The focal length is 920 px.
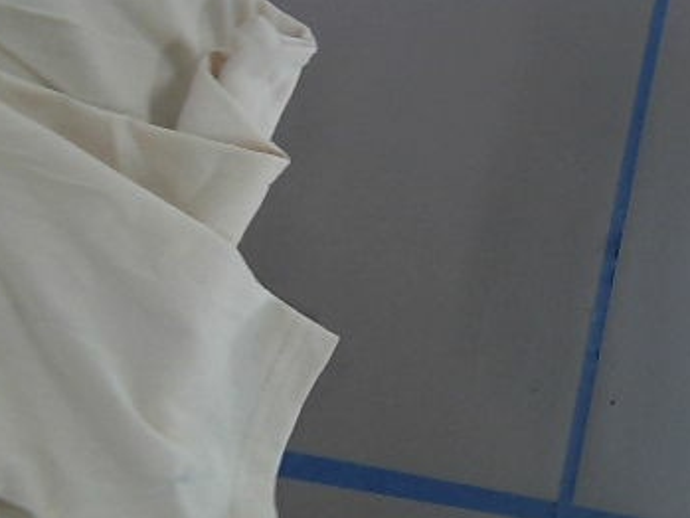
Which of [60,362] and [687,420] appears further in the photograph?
[687,420]

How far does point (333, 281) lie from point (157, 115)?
0.301ft

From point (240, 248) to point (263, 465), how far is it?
77 mm

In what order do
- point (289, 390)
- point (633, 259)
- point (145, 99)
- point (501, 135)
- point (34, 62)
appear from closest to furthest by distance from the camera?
point (34, 62), point (145, 99), point (289, 390), point (501, 135), point (633, 259)

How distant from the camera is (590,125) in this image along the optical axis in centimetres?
43.9

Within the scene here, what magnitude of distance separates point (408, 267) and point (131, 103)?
0.426 ft

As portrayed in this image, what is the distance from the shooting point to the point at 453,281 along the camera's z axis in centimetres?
39.0

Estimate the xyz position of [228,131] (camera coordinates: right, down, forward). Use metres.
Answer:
(-0.038, -0.042, 0.305)

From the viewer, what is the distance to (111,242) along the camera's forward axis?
0.30 metres

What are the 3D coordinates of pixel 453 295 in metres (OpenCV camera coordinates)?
(0.046, 0.016, 0.390)

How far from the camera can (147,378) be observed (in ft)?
0.99

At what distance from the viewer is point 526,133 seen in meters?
0.41

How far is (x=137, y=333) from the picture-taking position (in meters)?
0.30

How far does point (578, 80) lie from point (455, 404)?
0.17 meters

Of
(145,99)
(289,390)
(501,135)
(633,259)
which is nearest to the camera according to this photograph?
(145,99)

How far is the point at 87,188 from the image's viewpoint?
0.30 metres

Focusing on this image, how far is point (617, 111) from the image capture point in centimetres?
45.0

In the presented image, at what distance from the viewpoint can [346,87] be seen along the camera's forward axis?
1.176 feet

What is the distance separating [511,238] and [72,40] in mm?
206

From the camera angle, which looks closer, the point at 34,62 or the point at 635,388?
the point at 34,62

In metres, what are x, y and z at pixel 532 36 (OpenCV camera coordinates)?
(0.087, -0.103, 0.417)

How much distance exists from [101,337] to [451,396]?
0.15 meters

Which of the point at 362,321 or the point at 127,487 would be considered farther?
the point at 362,321
